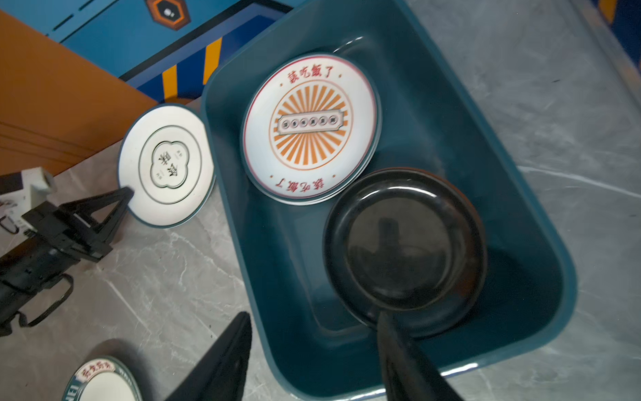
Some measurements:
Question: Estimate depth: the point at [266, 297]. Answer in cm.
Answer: 23.9 cm.

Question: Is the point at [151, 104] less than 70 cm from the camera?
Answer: Yep.

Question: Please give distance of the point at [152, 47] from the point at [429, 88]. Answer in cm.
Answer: 35.5 cm.

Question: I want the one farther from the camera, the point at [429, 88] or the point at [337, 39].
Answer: The point at [337, 39].

